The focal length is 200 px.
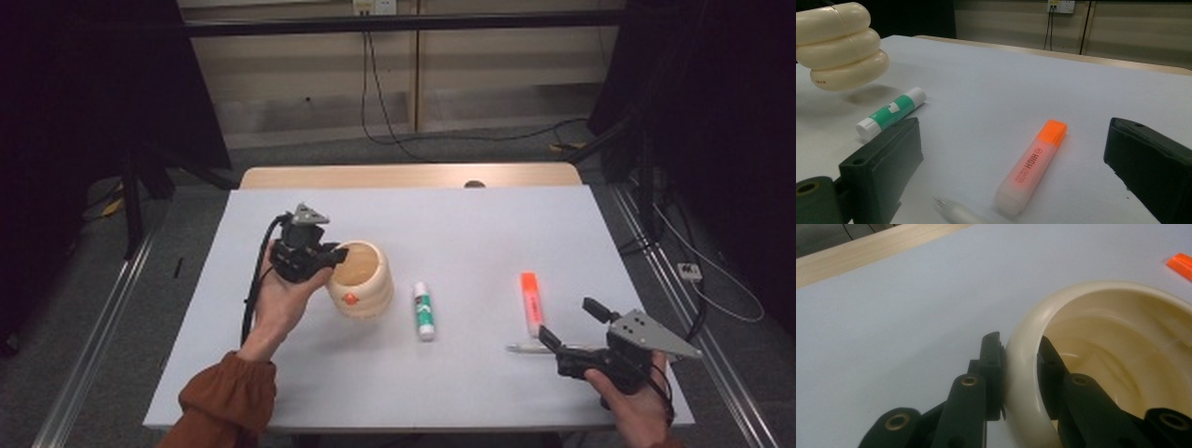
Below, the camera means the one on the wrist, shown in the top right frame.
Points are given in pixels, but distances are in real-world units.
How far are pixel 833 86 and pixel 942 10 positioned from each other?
1261mm

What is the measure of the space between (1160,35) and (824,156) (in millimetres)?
1593

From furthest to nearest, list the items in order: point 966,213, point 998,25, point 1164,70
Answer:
1. point 998,25
2. point 1164,70
3. point 966,213

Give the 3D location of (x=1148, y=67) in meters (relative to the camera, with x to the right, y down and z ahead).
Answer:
(0.323, -0.092, 0.420)

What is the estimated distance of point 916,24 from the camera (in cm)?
126.3

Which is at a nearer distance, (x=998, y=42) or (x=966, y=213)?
(x=966, y=213)

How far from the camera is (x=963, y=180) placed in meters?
0.19

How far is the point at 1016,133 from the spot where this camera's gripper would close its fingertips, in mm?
131

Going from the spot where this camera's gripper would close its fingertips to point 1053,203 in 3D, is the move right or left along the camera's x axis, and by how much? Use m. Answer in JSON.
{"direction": "right", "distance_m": 0.040}

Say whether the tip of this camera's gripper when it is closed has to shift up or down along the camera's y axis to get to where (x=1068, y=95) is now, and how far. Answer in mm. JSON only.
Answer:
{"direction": "up", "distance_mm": 31}

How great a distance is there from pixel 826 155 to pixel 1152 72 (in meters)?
0.50

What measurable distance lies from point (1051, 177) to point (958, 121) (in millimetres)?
135

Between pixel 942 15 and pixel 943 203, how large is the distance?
4.658 feet

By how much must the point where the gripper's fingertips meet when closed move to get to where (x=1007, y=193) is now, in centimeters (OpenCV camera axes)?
(0.2, 5.9, 5.0)

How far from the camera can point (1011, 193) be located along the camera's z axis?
16.1cm

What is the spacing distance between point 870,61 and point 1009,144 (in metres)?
0.23

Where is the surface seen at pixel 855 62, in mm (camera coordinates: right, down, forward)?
(-183, -66, 266)

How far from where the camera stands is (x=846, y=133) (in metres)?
0.25

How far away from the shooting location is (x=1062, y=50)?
1.48 meters

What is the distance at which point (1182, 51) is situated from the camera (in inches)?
46.18

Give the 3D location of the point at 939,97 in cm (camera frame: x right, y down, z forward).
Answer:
(-8.5, -2.2, 31.7)

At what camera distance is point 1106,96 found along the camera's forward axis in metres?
0.30

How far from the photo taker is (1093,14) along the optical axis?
129.1 cm

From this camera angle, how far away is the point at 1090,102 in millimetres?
286

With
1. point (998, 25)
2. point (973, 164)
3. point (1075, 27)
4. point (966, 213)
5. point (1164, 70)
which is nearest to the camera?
point (966, 213)

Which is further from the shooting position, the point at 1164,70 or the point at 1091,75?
the point at 1164,70

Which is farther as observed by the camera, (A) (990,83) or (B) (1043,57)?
(B) (1043,57)
